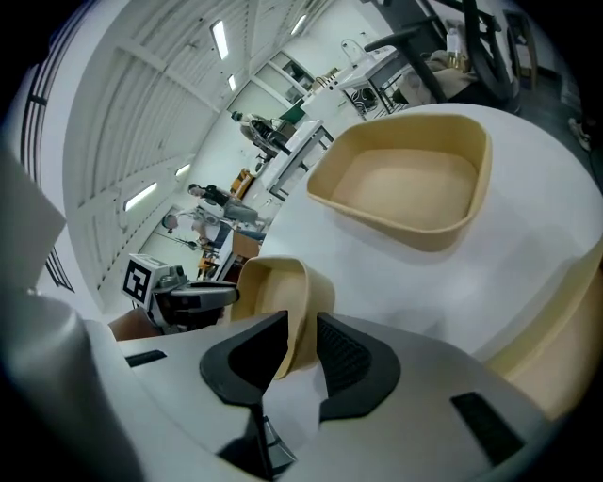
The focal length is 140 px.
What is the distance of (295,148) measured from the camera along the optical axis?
96.2 cm

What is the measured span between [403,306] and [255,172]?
19.880 feet

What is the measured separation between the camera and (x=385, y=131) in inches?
4.61

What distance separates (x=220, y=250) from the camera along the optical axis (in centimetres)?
167.8

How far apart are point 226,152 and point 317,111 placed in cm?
363.8

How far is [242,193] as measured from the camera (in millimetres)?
5269

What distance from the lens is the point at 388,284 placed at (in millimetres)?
106

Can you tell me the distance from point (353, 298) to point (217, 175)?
6.318 metres

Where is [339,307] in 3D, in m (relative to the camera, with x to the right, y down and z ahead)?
(0.037, 0.062, 0.131)

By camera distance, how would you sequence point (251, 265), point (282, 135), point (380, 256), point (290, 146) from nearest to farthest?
point (380, 256) → point (251, 265) → point (290, 146) → point (282, 135)

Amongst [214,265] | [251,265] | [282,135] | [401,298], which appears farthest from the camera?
[282,135]

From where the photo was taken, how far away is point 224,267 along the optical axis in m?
1.439

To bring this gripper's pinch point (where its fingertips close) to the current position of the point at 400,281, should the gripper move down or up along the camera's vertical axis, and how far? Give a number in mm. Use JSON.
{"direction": "up", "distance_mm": 23}

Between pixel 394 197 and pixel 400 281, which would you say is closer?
pixel 400 281

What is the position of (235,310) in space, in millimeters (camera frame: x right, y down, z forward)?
(-106, 104, 201)

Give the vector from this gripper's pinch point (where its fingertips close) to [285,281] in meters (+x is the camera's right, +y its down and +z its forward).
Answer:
(-0.014, -0.007, 0.067)

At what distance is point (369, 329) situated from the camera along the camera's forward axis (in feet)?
0.238

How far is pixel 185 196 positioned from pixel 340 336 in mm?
6570

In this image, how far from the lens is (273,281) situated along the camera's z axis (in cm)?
18.9

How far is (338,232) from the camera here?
170 millimetres

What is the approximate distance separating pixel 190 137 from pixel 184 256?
363.6cm

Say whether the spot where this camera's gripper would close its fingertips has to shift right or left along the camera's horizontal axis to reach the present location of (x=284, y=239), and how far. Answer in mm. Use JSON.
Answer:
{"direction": "left", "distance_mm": 27}

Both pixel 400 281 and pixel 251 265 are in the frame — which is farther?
pixel 251 265

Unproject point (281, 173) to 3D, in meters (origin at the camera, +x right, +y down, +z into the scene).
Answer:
(-0.168, -0.559, 1.055)

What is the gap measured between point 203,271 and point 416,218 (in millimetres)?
4339

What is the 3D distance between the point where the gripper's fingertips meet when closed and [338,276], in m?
0.064

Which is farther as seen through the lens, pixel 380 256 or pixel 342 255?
pixel 342 255
